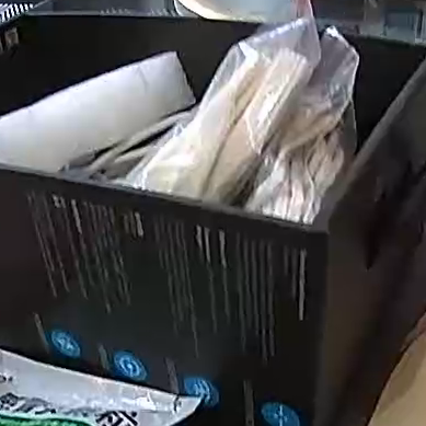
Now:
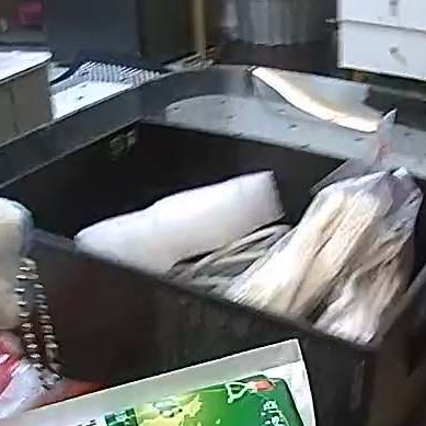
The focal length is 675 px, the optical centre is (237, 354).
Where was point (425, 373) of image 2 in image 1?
[386, 269]
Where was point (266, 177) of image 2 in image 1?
[171, 59]
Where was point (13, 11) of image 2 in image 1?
out of view
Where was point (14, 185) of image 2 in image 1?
out of view
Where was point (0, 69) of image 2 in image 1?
out of view
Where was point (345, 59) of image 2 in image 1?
out of view
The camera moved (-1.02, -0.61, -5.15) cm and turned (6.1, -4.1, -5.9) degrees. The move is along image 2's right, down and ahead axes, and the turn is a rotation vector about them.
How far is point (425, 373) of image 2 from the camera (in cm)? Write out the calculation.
Match in image 1: (386, 269)
Lens distortion: too large to triangulate
Estimated depth ≈ 23.3 cm
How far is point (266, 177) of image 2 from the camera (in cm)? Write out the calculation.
Match in image 1: (171, 59)
Lens distortion: too large to triangulate
Estimated depth ≈ 29.3 cm
